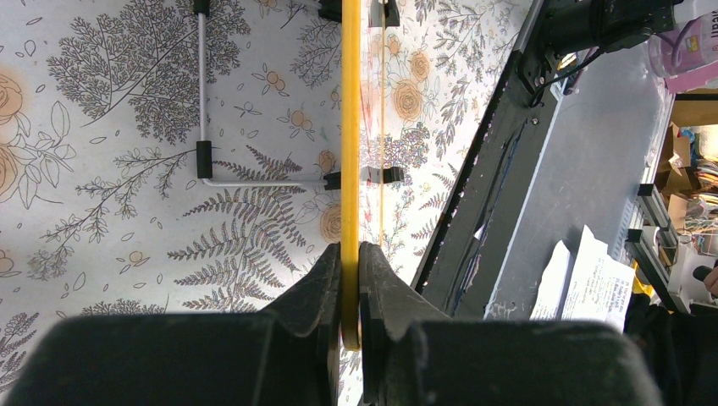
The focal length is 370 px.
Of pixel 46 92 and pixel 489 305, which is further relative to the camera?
pixel 489 305

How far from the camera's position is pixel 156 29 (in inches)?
9.35

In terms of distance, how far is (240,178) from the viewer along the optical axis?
0.275 meters

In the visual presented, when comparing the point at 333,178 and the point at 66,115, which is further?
the point at 333,178

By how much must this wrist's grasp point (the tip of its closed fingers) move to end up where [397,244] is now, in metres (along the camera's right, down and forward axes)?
(0.040, 0.020, 0.225)

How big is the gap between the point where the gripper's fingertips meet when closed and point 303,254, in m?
0.169

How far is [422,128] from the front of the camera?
38.7 cm

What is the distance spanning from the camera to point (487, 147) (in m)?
0.454

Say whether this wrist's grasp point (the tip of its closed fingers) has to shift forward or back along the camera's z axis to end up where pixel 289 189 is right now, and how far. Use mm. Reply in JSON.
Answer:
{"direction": "forward", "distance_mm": 150}

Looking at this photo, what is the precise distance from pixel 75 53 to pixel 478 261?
425 millimetres

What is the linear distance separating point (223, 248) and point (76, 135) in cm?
11.5

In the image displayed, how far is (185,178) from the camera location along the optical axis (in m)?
0.253

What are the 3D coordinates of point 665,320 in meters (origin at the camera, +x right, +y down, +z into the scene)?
(0.799, 0.300, 0.946)

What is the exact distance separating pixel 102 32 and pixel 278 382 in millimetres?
268

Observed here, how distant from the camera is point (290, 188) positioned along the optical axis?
301mm

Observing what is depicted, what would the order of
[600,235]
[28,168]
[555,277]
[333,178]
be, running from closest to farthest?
[28,168]
[333,178]
[555,277]
[600,235]

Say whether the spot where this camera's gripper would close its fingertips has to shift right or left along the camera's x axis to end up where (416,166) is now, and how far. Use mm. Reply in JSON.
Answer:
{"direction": "right", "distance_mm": 61}

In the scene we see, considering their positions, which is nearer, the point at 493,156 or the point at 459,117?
the point at 459,117

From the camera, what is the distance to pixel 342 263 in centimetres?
11.3

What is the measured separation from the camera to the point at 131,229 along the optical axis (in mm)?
236

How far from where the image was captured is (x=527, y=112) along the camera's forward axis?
1.648 ft

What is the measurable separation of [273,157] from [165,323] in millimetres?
267

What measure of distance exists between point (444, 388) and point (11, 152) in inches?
10.51

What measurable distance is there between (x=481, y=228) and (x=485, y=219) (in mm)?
14

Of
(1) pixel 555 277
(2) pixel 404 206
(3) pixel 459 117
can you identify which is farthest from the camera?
(1) pixel 555 277

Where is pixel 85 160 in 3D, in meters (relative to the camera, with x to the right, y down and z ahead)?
(-0.168, -0.028, 0.219)

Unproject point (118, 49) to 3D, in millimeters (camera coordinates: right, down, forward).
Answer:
(-153, -99, 226)
